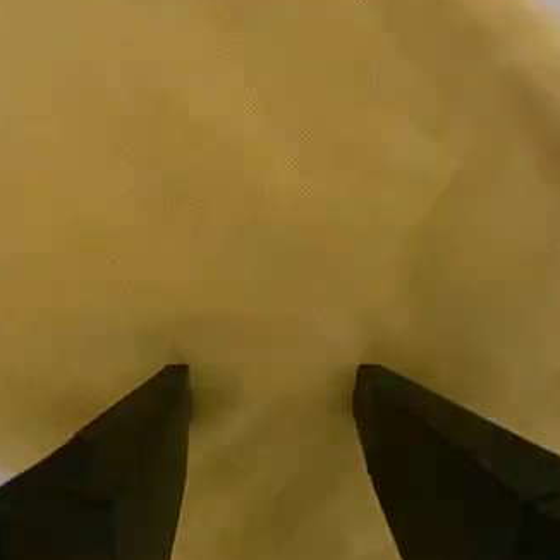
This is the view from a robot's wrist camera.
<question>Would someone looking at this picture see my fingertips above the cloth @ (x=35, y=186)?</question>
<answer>No</answer>
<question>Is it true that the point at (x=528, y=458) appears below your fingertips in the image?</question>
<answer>Yes</answer>
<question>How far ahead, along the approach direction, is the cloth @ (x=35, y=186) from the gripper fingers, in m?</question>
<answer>About 0.010 meters</answer>
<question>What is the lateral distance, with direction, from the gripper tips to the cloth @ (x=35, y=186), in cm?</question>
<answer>4.6 centimeters left</answer>
